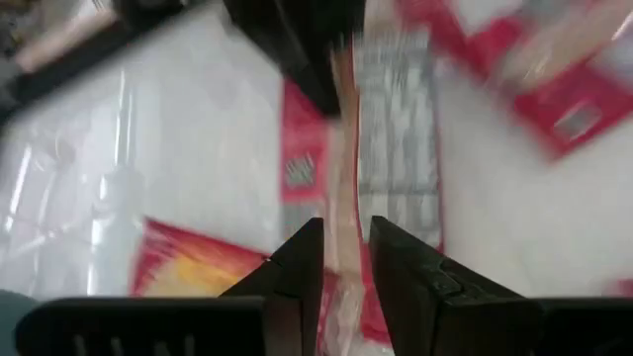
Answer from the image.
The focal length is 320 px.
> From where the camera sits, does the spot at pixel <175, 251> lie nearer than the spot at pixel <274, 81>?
Yes
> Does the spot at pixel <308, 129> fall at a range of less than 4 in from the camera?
No
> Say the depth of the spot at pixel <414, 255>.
Approx. 3.0 in
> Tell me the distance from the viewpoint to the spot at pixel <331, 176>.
Approx. 8.2 in
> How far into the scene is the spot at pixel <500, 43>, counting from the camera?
Approx. 8.0 in
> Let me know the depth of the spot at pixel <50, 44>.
Approx. 18.3 in
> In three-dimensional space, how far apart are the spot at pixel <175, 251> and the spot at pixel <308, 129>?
Approx. 5.3 in
